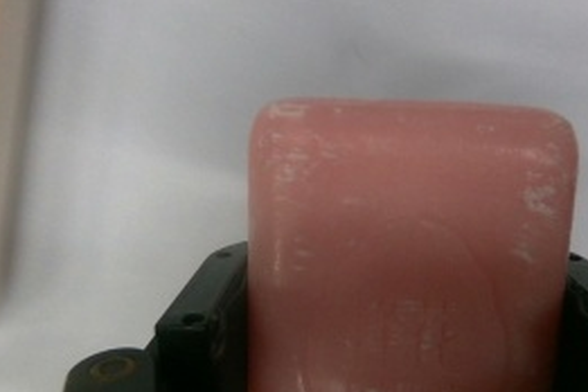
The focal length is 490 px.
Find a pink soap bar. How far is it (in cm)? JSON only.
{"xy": [413, 194], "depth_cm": 6.3}
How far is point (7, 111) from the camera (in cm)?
15.1
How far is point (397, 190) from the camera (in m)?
0.06
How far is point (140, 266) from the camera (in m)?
0.17
